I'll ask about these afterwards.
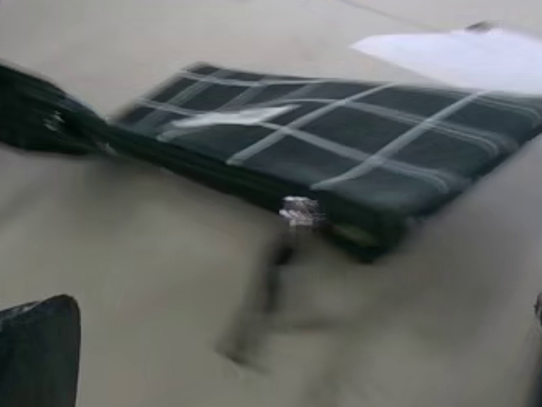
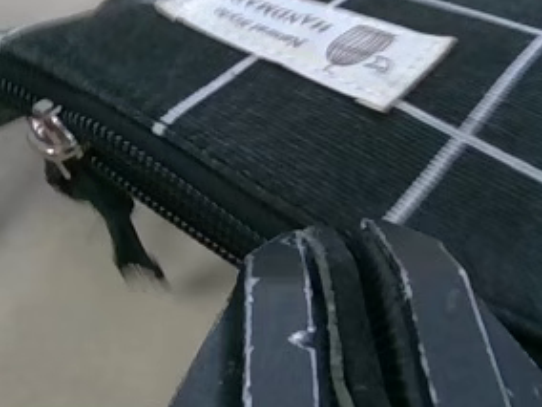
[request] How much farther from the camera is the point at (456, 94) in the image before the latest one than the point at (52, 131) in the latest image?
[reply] 4.8 inches
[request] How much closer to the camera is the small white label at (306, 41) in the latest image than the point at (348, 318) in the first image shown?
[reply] 3.1 inches
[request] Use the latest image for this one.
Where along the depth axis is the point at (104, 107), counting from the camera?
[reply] 5.1 inches
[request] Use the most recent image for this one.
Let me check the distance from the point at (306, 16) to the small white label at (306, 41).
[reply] 0.4 inches
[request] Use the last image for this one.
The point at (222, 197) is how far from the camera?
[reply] 4.6 inches
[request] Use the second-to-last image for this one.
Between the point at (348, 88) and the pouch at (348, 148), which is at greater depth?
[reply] the point at (348, 88)
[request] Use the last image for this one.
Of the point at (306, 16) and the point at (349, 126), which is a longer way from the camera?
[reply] the point at (306, 16)
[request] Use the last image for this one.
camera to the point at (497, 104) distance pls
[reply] 4.7 inches
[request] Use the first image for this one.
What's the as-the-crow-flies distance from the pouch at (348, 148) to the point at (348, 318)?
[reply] 2.4 inches
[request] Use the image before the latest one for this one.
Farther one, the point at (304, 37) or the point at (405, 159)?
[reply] the point at (304, 37)
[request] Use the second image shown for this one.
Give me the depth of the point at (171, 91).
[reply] 5.1 inches
